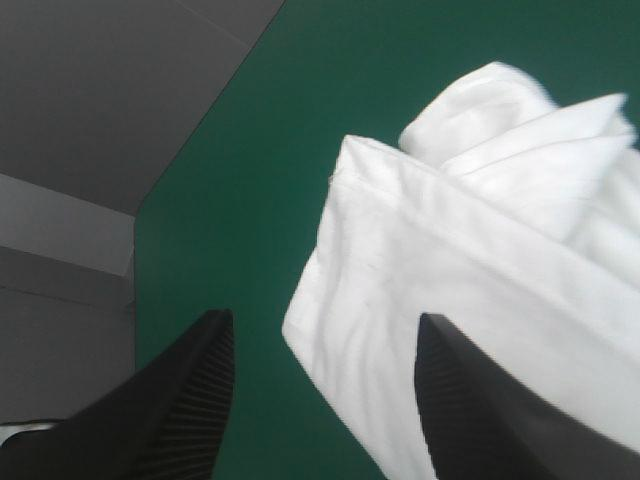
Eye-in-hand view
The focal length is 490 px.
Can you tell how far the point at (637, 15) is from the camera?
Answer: 22.2 cm
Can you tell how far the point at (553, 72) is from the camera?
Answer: 24.6 cm
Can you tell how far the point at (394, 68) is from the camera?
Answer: 34.0 cm
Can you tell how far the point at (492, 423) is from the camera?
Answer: 7.5 cm
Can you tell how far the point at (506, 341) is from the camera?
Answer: 21.4 cm
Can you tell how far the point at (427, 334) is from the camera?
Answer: 10.9 cm
